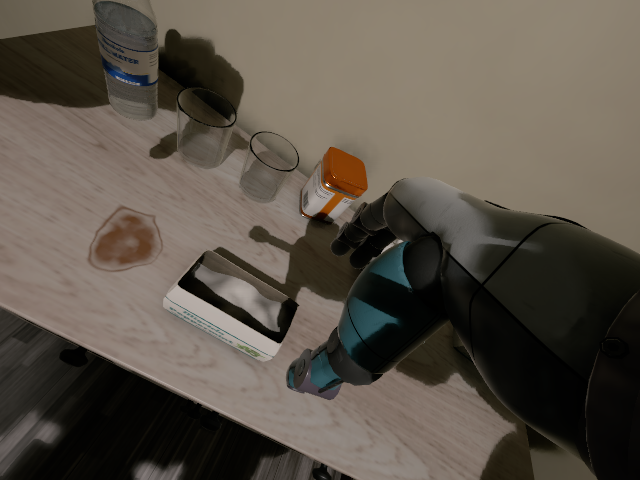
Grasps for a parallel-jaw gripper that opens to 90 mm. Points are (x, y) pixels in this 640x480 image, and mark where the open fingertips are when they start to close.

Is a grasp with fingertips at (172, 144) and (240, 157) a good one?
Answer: No

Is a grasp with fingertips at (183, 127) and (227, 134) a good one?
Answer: No

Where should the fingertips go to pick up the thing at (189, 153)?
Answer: [[171, 112], [235, 133]]

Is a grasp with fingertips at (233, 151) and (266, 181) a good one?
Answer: No

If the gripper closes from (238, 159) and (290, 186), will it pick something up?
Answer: Yes

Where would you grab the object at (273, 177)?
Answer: [[237, 162], [288, 188]]

